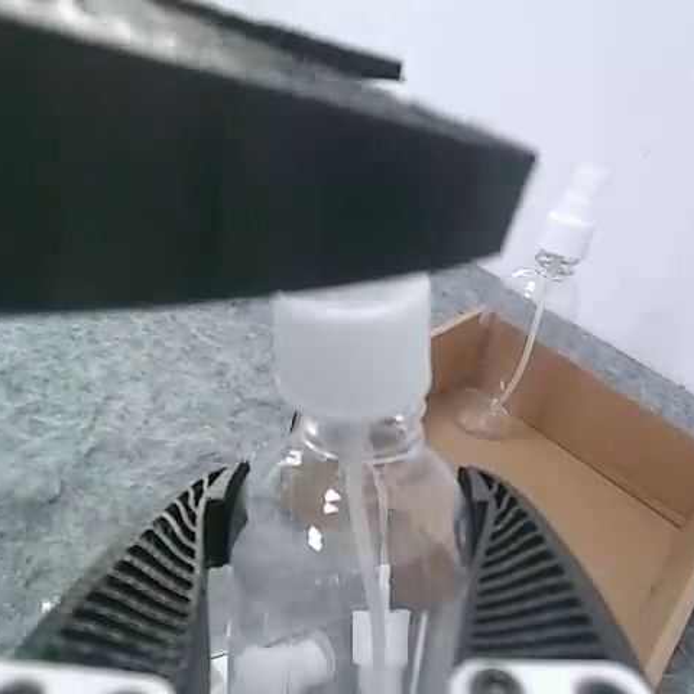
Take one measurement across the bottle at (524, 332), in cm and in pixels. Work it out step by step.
True size ≈ 14.9 cm
Edge pixels: (479, 435), (597, 166)
Size in the image = √((597 − 479)² + (435 − 166)²) = 294 px
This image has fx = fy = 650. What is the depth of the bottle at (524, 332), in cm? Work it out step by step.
Distance = focal length × true size / size in the image = 650 × 14.9 / 294 = 32.9 cm
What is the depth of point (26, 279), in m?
0.037
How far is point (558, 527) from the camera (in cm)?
31.4
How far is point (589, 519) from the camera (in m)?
0.323
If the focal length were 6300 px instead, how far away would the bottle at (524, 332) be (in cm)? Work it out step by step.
Distance = focal length × true size / size in the image = 6300 × 14.9 / 294 = 319.3 cm
